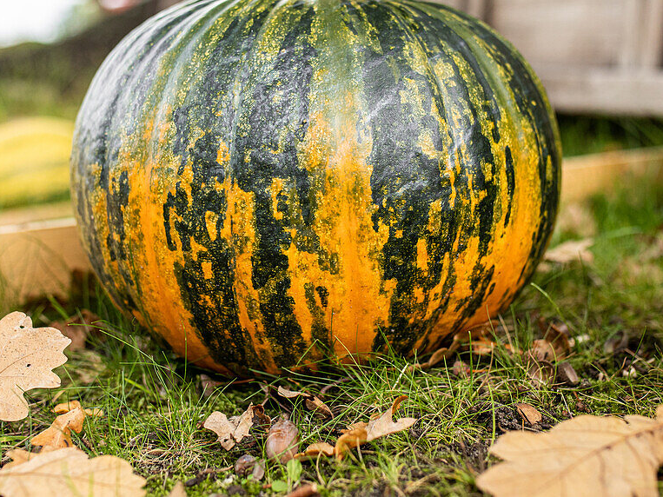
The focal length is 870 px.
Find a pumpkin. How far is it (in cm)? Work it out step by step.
Pixel: (315, 170)
Edges: (70, 182), (556, 158)
Span in the image = √((556 − 70)² + (182 − 158)²) = 487 px
True span ≈ 25.1 cm
Distance = focal length × true span / span in the image = 870 × 25.1 / 487 = 44.8 cm
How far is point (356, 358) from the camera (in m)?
0.47
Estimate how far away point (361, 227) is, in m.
0.43
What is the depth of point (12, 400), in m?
0.43
